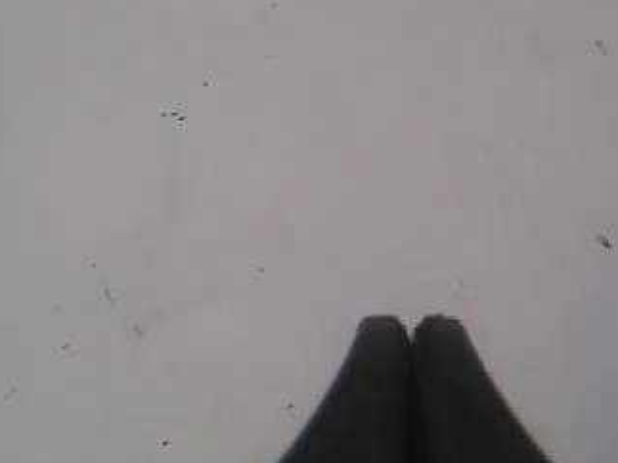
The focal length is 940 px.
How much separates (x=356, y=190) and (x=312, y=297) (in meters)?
0.036

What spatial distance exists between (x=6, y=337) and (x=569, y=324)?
0.490ft

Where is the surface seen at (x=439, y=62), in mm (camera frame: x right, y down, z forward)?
(41, -54, 294)

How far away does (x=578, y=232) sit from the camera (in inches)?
9.71

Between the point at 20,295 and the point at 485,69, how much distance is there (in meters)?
0.151

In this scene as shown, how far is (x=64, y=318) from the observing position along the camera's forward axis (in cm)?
26.7

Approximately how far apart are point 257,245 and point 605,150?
0.334 ft

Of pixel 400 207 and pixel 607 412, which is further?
pixel 400 207

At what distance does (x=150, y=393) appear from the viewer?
0.248 m

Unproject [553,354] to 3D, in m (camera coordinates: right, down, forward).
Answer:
(0.060, 0.030, 0.229)

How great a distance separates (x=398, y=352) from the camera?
0.105 meters

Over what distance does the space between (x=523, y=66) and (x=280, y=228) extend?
0.300ft

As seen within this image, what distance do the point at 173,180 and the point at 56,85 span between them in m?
0.066

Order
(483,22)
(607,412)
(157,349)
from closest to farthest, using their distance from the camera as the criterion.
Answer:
(607,412)
(157,349)
(483,22)

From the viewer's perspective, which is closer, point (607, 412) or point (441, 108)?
point (607, 412)

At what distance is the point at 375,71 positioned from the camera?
0.297 meters

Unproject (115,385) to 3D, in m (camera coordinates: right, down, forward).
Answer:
(-0.049, 0.039, 0.252)

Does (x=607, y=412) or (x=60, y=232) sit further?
(x=60, y=232)

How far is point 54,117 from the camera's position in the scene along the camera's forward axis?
31.5 centimetres

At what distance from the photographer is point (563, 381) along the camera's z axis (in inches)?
8.86

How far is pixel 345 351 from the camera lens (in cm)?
24.3

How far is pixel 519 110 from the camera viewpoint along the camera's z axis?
275 mm

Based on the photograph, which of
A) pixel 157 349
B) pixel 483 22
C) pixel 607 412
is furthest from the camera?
pixel 483 22
